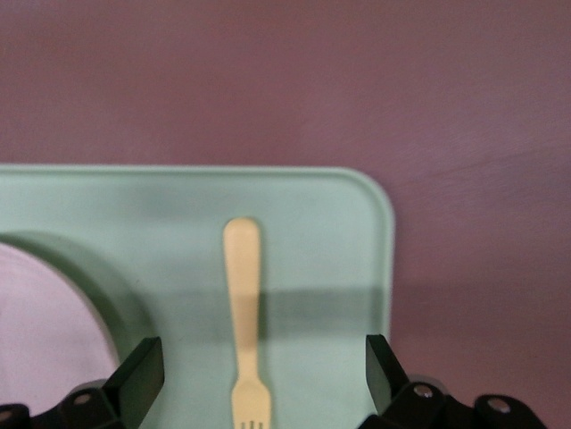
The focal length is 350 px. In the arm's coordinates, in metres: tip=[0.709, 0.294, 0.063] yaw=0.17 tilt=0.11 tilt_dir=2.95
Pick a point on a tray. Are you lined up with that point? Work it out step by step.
Tray: pixel (134, 232)
Going straight down, the gripper lands at: (279, 302)
Offset right in the picture ≈ -0.094 m
Offset up in the picture ≈ 0.046 m
Picture right, in the arm's axes = (cos(yaw), sin(yaw)) = (cos(0.17), sin(0.17)) = (0.986, 0.169)
Picture up, in the arm's axes = (-sin(yaw), cos(yaw)) = (-0.169, 0.986)
Move = offset right * picture right + offset up * picture up = -0.094 * (0.986, 0.169) + 0.046 * (-0.169, 0.986) = (-0.100, 0.029) m
Target = tip + move = (0.709, 0.294) + (-0.100, 0.029) = (0.609, 0.323) m
Distance to move = sqrt((-0.100)^2 + 0.029^2) = 0.104 m
Lined up (within 0.02 m)? 0.104 >= 0.02, so no
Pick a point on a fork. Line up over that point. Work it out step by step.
Fork: pixel (251, 393)
Going straight down, the gripper lands at: (279, 302)
Offset right in the picture ≈ -0.020 m
Offset up in the picture ≈ -0.062 m
Picture right, in the arm's axes = (cos(yaw), sin(yaw)) = (cos(0.17), sin(0.17)) = (0.986, 0.169)
Picture up, in the arm's axes = (-sin(yaw), cos(yaw)) = (-0.169, 0.986)
Move = offset right * picture right + offset up * picture up = -0.020 * (0.986, 0.169) + (-0.062) * (-0.169, 0.986) = (-0.009, -0.065) m
Target = tip + move = (0.709, 0.294) + (-0.009, -0.065) = (0.700, 0.229) m
Distance to move = sqrt((-0.009)^2 + (-0.065)^2) = 0.066 m
Lined up before the move (within 0.02 m)? 0.066 >= 0.02, so no
